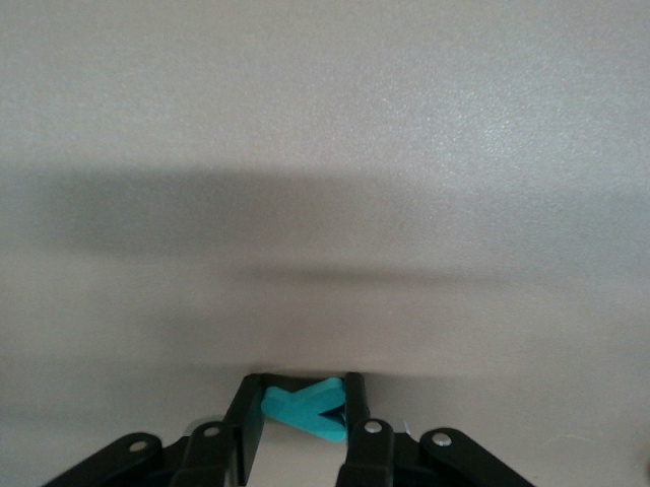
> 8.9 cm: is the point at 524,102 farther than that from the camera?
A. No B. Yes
B. Yes
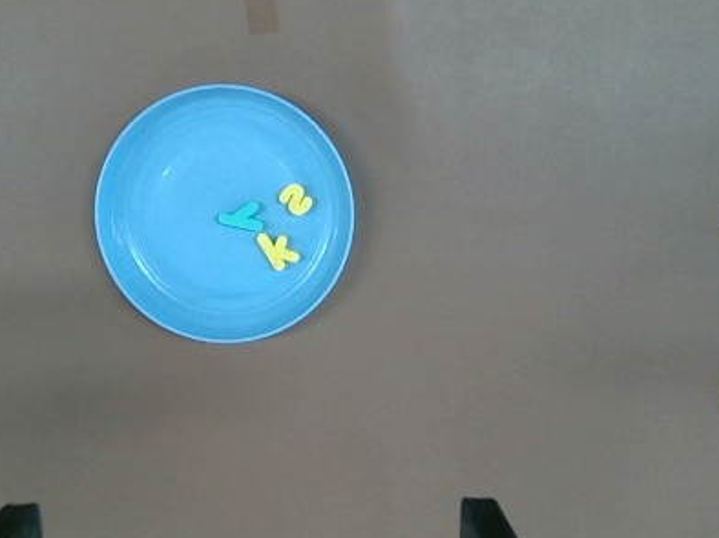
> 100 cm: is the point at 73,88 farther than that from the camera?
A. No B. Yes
A. No
